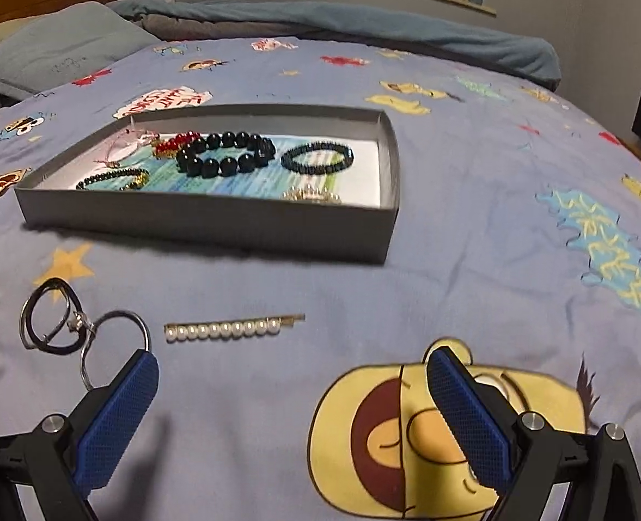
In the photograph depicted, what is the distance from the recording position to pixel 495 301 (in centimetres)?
16.3

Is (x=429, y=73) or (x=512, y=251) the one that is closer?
(x=512, y=251)

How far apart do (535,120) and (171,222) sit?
643mm

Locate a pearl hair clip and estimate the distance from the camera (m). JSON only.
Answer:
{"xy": [233, 328], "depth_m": 0.150}

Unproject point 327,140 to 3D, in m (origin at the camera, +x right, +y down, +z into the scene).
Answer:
(0.008, -0.118, 0.318)

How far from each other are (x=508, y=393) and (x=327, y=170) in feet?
0.675

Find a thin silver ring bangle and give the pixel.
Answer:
(114, 347)

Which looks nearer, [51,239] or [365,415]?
[365,415]

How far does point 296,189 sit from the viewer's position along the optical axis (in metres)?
0.243

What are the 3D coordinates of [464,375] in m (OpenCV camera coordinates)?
(0.045, 0.035, 0.092)

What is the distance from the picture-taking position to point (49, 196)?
18.0 cm

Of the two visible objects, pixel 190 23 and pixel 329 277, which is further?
pixel 190 23

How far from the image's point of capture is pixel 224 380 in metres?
0.136

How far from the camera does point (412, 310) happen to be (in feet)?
0.518

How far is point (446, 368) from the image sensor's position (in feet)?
0.326

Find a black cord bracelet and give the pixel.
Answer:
(48,320)

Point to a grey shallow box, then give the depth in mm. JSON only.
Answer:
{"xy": [206, 216], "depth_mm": 174}

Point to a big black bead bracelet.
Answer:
(224, 154)

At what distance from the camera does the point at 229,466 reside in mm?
112

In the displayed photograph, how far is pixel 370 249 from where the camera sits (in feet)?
0.570

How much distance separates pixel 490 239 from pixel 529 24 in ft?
8.200

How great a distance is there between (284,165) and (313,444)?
0.720ft
